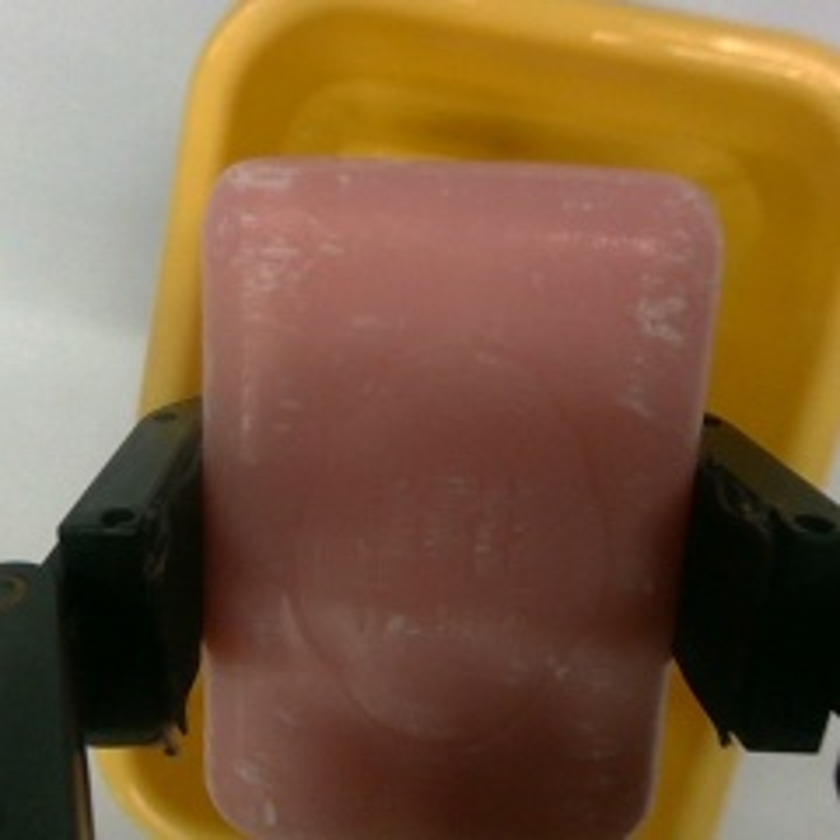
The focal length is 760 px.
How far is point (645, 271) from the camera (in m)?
0.065
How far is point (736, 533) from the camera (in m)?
0.066
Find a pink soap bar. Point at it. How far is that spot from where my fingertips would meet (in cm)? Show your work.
Where the fingertips would meet: pixel (408, 463), depth ≈ 11.2 cm
Pink soap bar: pixel (460, 306), depth ≈ 6.6 cm
Forward = object depth - fingertip depth = 6.6 - 11.2 = -4.6 cm
Right of the fingertips ≈ 0.1 cm
Down from the fingertips ≈ -1.6 cm
Distance = sqrt(forward^2 + right^2 + down^2) = sqrt((-4.6)^2 + 0.1^2 + (-1.6)^2) = 4.9 cm
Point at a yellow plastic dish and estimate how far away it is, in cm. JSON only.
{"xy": [488, 78], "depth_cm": 10.2}
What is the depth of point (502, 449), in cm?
6.9
